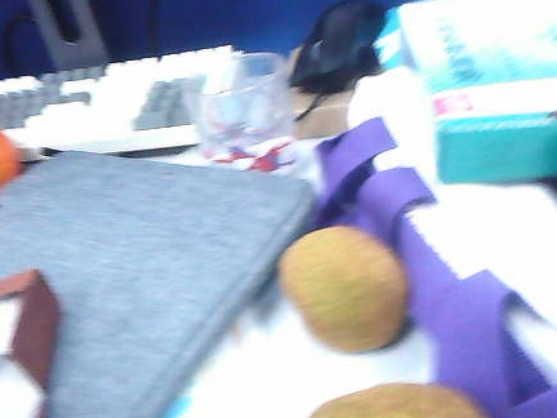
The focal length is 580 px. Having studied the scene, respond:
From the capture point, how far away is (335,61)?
50.6 cm

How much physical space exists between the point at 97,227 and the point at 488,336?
0.826 ft

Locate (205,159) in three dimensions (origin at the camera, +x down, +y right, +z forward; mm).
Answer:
(-39, -57, 457)

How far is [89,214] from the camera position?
15.73 inches

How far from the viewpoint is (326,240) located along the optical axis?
0.301m

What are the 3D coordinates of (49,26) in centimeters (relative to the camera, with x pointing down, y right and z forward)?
(-19.8, -24.8, 62.6)

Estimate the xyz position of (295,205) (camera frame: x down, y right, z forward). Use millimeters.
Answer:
(-2, 11, 366)

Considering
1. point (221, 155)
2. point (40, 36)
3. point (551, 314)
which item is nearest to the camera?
point (551, 314)

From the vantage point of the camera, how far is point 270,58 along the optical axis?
45.7cm

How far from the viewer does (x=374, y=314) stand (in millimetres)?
278

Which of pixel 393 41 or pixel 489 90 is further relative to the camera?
pixel 393 41

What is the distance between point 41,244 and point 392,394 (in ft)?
0.858

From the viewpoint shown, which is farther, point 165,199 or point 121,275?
point 165,199

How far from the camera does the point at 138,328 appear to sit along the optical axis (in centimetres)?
29.5

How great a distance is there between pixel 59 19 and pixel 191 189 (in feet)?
1.133

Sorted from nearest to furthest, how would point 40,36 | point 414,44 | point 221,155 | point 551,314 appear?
point 551,314
point 414,44
point 221,155
point 40,36

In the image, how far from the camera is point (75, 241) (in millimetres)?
373

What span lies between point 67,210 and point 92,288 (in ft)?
0.349

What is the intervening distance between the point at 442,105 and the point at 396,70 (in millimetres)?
101

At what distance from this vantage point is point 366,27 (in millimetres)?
526

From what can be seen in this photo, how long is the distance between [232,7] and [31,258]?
0.374 meters

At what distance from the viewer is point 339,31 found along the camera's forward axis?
0.516 meters

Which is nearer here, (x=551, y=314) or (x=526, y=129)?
(x=551, y=314)
